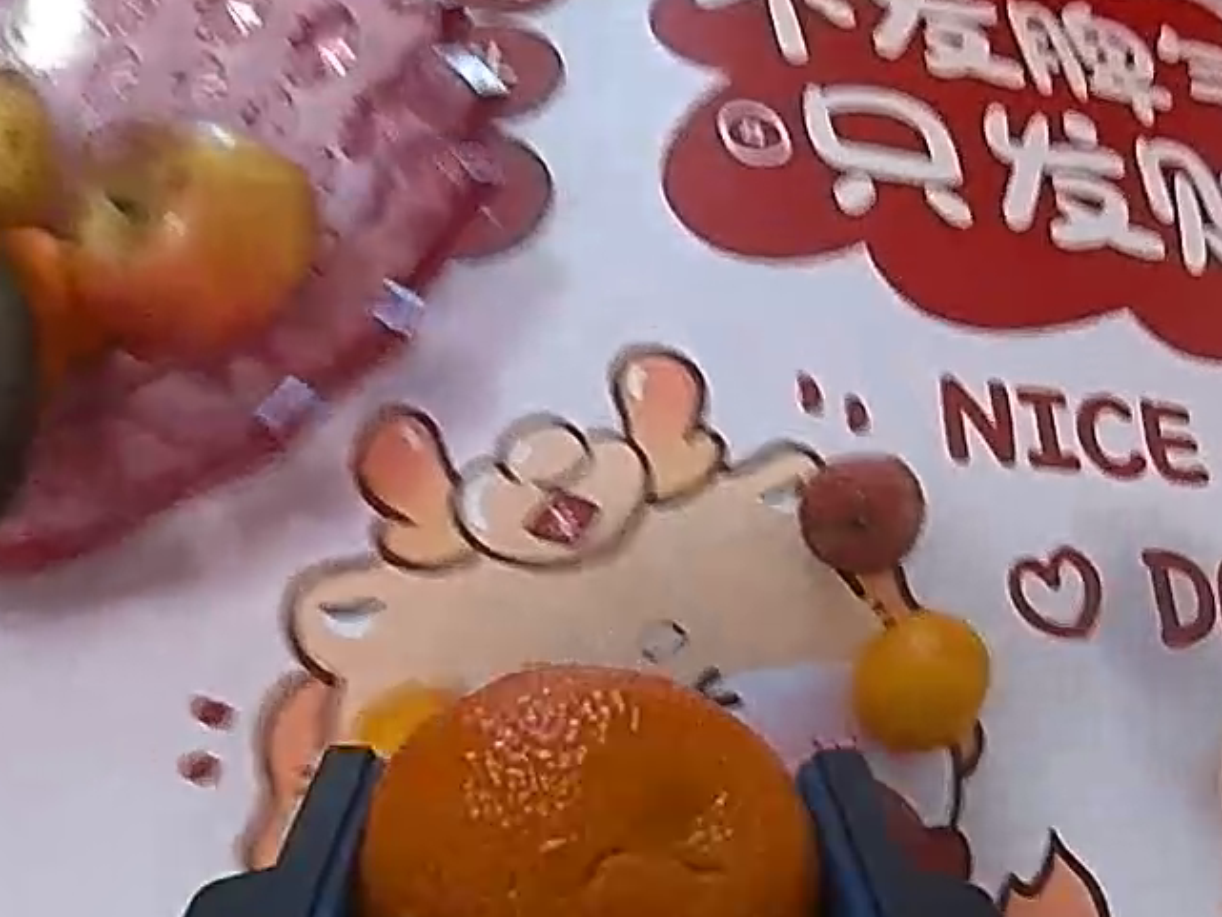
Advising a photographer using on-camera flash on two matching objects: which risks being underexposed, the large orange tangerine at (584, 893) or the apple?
the apple
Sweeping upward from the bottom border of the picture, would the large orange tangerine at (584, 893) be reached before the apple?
yes
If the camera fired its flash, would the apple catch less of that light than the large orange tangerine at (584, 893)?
yes
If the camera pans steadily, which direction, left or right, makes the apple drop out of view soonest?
right
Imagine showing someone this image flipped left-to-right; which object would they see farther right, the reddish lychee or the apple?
the apple
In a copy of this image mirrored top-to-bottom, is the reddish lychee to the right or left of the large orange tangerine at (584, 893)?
right
